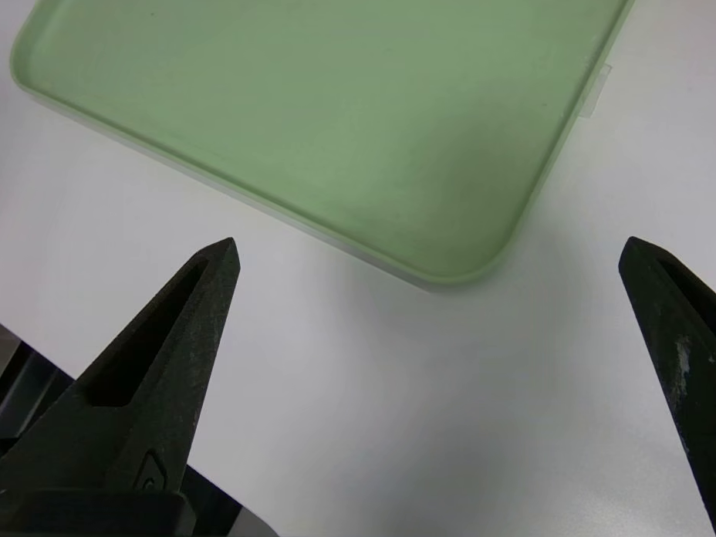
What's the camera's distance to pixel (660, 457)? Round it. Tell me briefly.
The camera is 8 inches from pixel (660, 457).
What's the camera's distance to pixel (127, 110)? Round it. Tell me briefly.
The camera is 13 inches from pixel (127, 110).
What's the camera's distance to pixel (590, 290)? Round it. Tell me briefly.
The camera is 9 inches from pixel (590, 290).
